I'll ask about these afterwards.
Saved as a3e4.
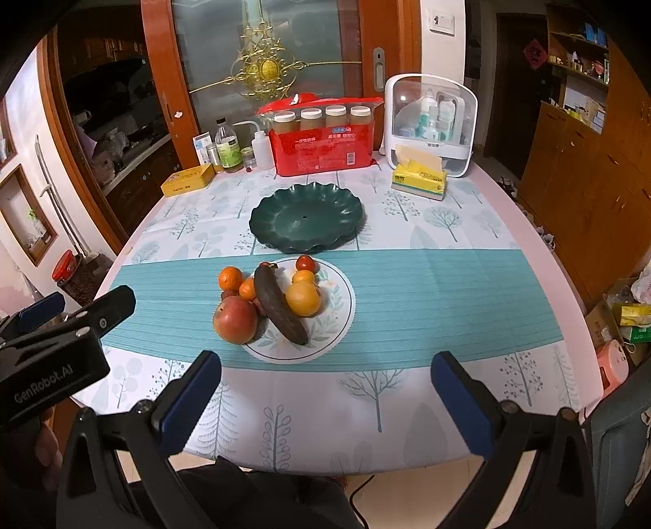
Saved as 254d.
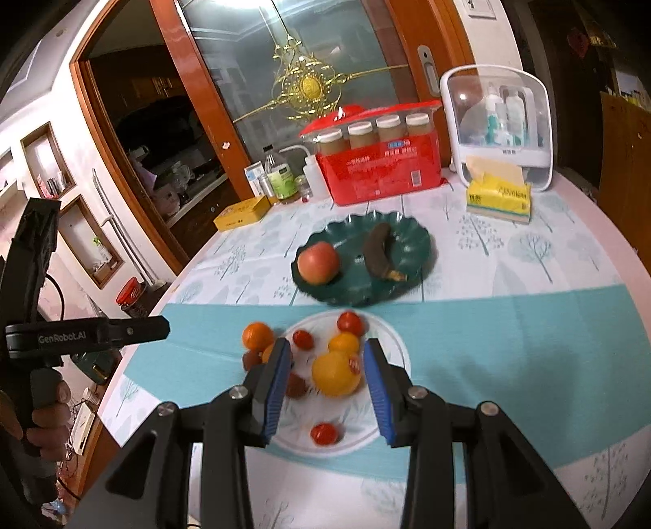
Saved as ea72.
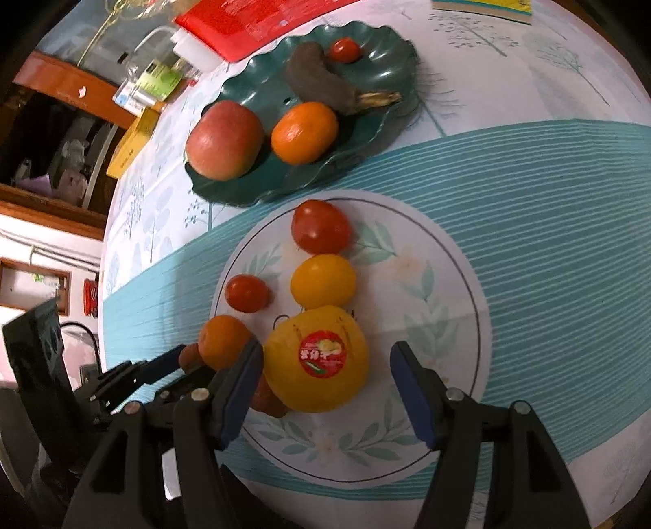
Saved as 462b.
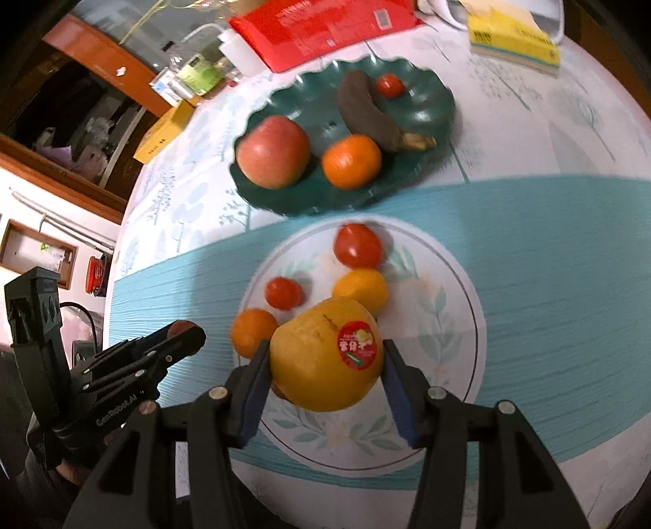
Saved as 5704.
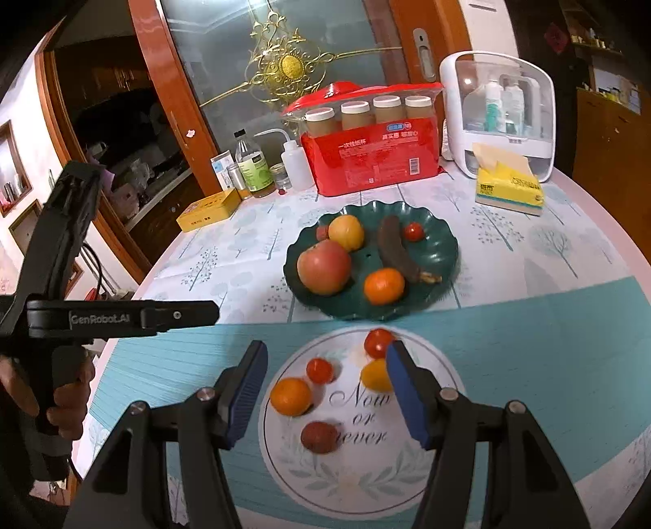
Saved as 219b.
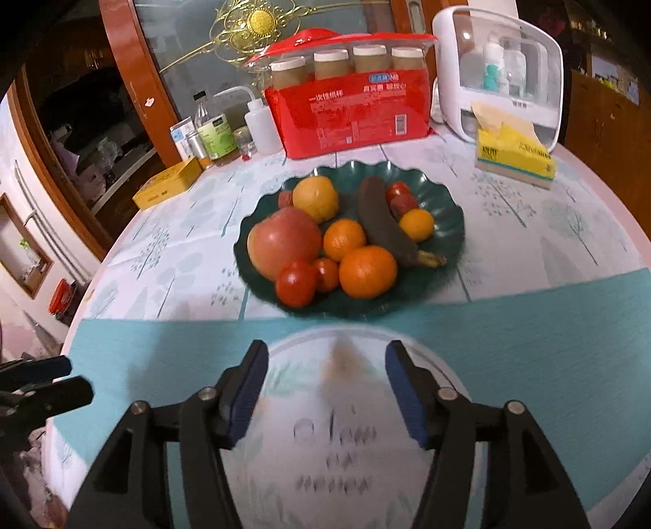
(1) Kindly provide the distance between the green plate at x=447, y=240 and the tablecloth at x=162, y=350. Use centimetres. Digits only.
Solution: 31.1
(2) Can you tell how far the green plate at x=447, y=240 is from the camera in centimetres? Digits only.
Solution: 20.8
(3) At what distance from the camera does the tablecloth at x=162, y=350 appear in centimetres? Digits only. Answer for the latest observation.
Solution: 22.0
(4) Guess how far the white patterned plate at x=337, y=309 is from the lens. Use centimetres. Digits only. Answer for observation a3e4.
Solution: 38.2
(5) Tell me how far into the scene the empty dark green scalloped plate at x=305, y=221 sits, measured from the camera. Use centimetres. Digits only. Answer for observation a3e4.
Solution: 51.6
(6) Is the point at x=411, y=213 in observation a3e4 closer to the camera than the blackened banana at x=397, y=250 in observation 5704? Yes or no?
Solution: No.
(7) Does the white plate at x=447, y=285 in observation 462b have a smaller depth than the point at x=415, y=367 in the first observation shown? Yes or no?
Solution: Yes.
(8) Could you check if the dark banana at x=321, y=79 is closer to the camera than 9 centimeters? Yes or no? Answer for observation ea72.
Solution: No.
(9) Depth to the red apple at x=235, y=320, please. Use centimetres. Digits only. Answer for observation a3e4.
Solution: 32.2
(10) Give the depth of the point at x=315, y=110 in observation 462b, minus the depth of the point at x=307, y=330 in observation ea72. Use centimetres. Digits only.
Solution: 13.0
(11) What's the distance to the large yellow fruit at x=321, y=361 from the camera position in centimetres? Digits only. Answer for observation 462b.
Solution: 9.4
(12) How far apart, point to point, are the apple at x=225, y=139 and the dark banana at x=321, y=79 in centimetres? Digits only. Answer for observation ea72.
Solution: 8.3
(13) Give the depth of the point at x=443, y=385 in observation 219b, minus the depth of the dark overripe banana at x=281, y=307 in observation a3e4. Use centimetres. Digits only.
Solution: -18.7
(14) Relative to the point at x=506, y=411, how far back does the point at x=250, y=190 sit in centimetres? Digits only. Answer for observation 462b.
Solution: 16.0
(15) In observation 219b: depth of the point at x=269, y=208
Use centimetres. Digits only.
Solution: 29.9
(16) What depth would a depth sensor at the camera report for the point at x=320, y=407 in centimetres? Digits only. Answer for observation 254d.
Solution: 25.9
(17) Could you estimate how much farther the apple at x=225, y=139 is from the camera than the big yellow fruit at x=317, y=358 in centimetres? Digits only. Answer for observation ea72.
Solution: 4.7
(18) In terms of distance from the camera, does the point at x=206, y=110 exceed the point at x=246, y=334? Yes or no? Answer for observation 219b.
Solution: Yes.
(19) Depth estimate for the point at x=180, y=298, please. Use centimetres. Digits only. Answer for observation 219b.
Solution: 26.3
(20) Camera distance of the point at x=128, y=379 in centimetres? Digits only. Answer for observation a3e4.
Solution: 30.8
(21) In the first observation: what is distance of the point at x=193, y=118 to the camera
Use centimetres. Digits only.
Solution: 66.3
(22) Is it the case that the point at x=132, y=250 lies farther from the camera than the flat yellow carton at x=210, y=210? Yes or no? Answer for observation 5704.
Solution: Yes.
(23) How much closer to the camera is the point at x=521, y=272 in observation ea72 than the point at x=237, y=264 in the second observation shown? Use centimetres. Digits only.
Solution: 46.8
